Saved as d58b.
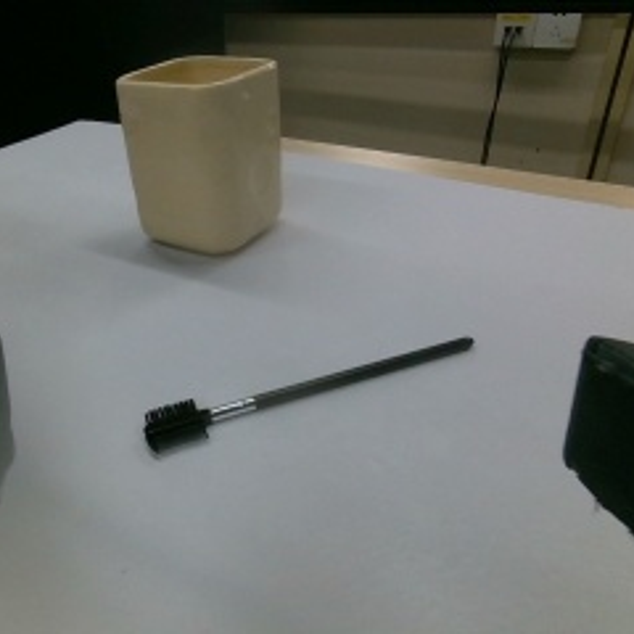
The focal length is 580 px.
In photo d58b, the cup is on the left.
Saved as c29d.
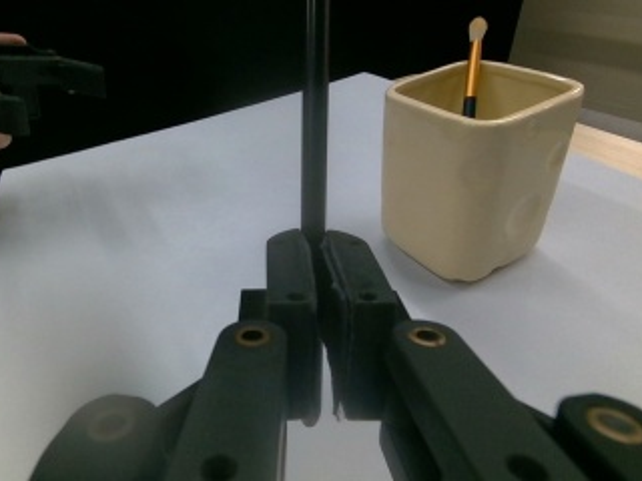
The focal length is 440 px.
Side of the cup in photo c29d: right.
